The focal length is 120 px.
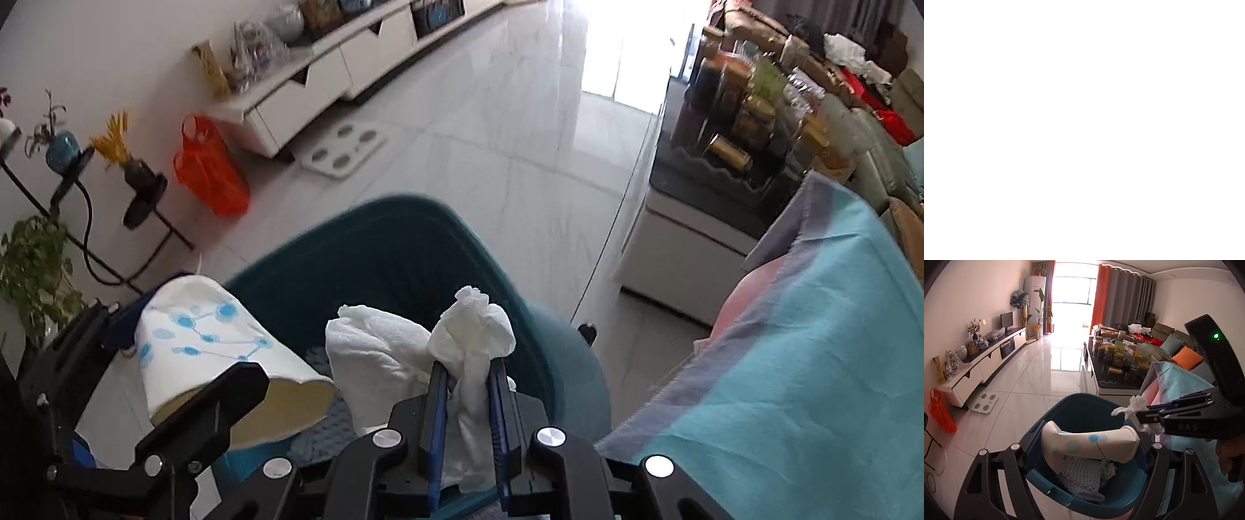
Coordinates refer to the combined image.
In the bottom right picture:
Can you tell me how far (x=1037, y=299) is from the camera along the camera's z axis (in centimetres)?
226.5

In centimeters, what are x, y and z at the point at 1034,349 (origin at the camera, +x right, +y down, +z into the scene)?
(-104.1, -81.3, 225.9)

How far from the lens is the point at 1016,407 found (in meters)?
1.024

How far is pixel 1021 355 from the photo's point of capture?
6.500 feet

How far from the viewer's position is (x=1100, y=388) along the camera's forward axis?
2.412 ft

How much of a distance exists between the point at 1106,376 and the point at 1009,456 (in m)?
0.831

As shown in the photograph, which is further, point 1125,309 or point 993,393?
point 1125,309

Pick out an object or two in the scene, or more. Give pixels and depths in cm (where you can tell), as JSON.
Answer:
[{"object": "scale", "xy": [985, 403], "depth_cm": 97.5}, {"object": "crushed white paper cup", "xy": [1090, 445], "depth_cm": 8.4}, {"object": "teal trash bin", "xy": [1082, 404], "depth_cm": 25.1}, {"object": "white TV cabinet", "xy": [990, 364], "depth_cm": 122.9}, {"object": "dark coffee table", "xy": [1108, 382], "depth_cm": 79.6}, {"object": "orange bag", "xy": [941, 412]}]

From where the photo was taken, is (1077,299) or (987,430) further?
(1077,299)

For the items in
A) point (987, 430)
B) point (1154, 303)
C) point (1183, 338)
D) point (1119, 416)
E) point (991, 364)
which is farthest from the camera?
point (1154, 303)

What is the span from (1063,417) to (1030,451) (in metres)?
0.170

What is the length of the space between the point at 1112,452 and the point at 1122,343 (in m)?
1.110

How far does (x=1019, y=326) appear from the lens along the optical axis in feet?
7.964

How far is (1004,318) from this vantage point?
1.701 metres

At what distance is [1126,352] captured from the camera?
100.6 cm

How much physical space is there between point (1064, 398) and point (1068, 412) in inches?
1.11

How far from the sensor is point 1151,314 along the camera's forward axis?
2682mm

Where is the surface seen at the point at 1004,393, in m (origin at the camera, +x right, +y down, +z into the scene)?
(-0.890, 0.043, 1.149)
